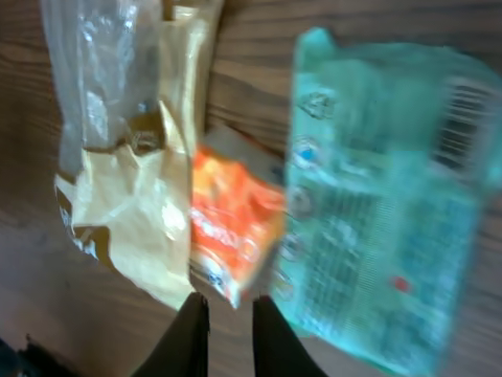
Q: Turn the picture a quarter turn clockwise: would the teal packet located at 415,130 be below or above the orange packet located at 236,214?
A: below
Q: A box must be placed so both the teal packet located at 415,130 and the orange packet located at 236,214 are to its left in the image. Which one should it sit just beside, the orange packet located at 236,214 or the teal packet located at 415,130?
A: the teal packet
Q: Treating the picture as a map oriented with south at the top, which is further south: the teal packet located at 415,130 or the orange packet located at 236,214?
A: the teal packet
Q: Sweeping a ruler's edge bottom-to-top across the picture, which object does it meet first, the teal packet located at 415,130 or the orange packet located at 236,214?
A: the orange packet
